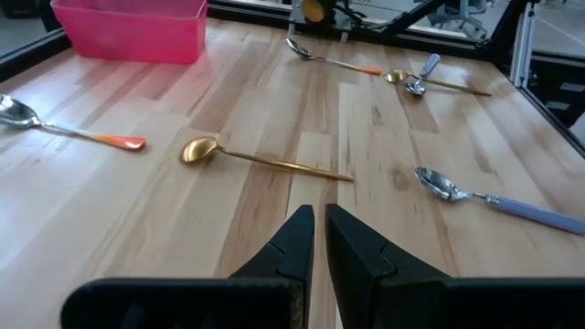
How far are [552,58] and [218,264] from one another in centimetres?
74.3

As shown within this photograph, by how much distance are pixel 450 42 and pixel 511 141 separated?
31.9cm

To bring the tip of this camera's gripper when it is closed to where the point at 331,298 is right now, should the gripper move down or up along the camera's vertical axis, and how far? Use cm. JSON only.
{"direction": "down", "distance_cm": 7.2}

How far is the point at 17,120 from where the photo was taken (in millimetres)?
293

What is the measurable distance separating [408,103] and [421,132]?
72 mm

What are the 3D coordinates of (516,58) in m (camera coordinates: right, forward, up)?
(0.407, 0.535, 0.198)

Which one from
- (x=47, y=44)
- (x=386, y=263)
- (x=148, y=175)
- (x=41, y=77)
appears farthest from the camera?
(x=47, y=44)

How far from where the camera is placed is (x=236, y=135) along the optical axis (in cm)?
32.9

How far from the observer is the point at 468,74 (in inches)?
21.31

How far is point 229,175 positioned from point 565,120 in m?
0.756

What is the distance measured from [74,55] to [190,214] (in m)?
0.361

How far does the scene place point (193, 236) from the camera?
229mm

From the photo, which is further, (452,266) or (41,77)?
(41,77)

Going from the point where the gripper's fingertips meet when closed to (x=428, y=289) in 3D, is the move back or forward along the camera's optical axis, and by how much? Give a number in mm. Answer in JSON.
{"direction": "back", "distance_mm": 68}

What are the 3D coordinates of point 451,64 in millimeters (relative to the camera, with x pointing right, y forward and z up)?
(302, 567, 198)

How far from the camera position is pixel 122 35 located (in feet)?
1.341

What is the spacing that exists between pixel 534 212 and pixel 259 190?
26.2 centimetres

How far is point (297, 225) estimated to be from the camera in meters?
0.085

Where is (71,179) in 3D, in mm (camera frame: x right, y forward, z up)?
(-195, 257, -11)

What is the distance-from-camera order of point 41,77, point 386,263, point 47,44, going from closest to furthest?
point 386,263 → point 41,77 → point 47,44

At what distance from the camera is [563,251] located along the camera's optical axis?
0.257 m

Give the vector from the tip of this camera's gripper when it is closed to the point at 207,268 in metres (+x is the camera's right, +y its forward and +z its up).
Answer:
(-0.072, 0.101, -0.053)

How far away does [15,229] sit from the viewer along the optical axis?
0.708ft

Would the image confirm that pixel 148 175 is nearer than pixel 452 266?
No

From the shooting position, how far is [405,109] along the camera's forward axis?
41.6 centimetres

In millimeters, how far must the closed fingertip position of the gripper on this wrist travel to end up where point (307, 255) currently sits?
43

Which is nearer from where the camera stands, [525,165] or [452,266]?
[452,266]
